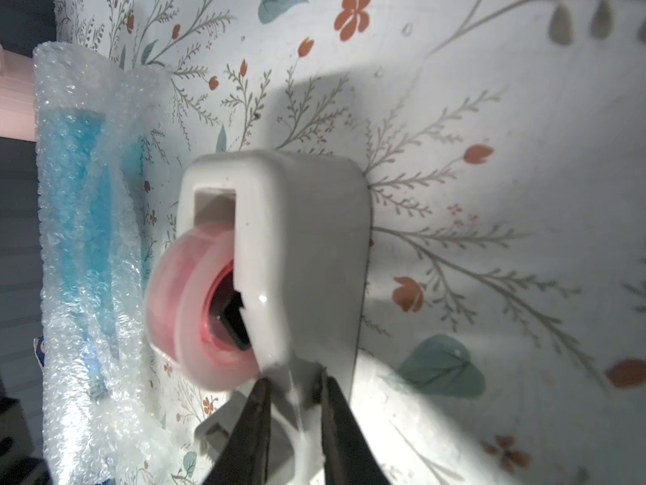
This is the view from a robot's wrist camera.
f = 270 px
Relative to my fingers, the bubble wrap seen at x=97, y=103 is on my left.
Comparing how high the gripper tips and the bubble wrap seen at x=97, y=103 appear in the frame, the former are lower.
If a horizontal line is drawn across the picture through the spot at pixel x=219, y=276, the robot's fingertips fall below it.
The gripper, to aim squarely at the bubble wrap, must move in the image up.
